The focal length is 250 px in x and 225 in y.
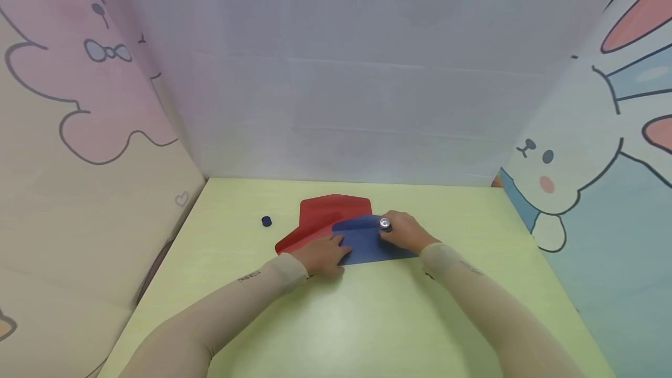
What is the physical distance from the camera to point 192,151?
2.493 ft

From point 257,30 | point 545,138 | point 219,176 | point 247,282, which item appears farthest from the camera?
point 219,176

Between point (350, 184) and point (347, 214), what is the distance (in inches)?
5.18

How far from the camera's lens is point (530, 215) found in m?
0.703

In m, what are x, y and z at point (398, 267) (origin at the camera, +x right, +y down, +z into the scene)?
(0.153, 0.219, 0.632)

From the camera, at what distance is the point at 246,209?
0.743 metres

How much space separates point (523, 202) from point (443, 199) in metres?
0.216

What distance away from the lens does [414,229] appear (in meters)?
0.577

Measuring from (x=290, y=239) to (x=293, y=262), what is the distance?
18.8 centimetres

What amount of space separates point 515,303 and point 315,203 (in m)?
0.532

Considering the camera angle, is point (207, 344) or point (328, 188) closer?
point (207, 344)

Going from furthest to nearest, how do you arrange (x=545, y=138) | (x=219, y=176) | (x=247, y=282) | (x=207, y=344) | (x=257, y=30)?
(x=219, y=176) → (x=545, y=138) → (x=257, y=30) → (x=247, y=282) → (x=207, y=344)

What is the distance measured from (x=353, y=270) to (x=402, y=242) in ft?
0.473

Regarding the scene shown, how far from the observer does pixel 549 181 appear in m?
0.635

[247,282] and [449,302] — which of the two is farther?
[449,302]

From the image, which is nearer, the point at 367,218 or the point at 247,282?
the point at 247,282

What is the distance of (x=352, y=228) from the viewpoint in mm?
713

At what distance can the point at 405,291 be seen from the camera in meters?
0.596

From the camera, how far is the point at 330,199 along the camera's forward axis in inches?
30.63

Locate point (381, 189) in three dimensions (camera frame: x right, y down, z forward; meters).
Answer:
(0.146, 0.004, 0.836)

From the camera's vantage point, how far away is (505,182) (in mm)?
801

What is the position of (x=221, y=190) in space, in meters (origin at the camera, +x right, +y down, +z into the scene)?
(-0.371, 0.005, 0.799)

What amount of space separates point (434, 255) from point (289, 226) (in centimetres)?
38.7
